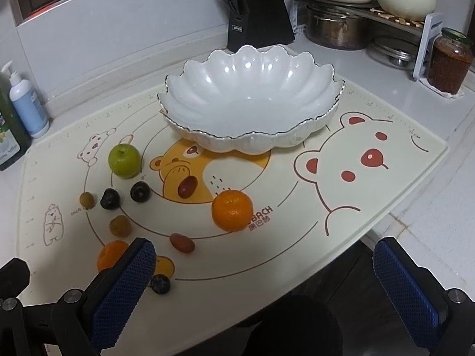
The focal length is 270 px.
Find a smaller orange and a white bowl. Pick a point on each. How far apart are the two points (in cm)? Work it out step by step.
Smaller orange: pixel (232, 208), depth ≈ 27.4 cm
White bowl: pixel (251, 101), depth ≈ 46.5 cm
Offset in the image plane ≈ 15.6 cm
Depth offset = 46.5 - 27.4 = 19.1 cm
Total distance = √(offset in the image plane² + depth offset²) = √(15.6² + 19.1²) = 24.7 cm
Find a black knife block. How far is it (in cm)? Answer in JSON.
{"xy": [263, 24], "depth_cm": 59.1}
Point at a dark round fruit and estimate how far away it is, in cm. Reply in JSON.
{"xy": [139, 193], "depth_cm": 30.6}
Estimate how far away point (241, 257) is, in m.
0.27
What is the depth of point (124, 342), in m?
0.19
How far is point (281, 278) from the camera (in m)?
0.25
